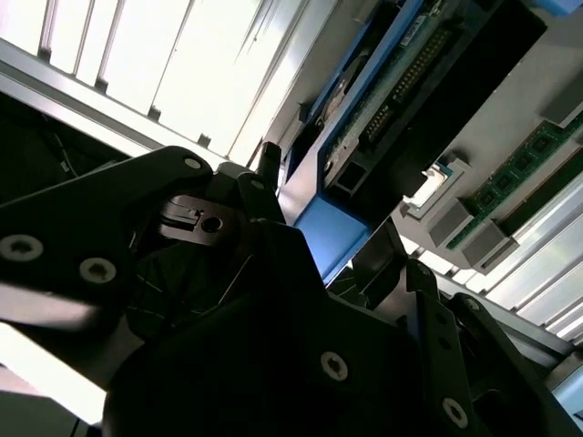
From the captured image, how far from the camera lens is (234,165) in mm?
126

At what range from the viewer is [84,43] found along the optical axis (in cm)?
23.8

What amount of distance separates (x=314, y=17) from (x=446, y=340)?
208 millimetres

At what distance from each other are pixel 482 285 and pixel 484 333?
0.248 meters

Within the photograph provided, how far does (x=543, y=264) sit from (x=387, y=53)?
283 mm

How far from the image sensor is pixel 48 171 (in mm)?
1203

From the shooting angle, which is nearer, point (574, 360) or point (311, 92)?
point (311, 92)

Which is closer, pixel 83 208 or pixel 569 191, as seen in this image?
pixel 83 208

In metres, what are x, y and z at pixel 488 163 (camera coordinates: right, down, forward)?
(0.143, -0.039, 0.258)

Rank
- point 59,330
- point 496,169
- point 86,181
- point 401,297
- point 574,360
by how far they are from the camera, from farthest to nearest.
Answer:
point 574,360 → point 496,169 → point 401,297 → point 86,181 → point 59,330

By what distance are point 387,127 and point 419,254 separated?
0.232m

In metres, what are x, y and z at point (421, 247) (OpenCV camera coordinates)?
(0.109, 0.025, 0.298)

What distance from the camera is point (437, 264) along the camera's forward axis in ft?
1.032

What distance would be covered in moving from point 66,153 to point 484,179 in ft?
4.178

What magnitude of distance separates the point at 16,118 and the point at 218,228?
1.349m

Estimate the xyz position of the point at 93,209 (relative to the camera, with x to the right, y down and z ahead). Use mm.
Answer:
(-41, -1, 74)

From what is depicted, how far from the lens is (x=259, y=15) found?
22.5 cm

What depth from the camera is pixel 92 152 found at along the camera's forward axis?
1168mm

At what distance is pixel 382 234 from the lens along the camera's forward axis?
5.60 inches

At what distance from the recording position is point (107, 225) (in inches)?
2.86

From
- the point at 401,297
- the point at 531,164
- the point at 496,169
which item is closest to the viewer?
the point at 401,297

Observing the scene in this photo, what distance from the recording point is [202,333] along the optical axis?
0.067m

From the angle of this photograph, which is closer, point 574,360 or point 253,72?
point 253,72
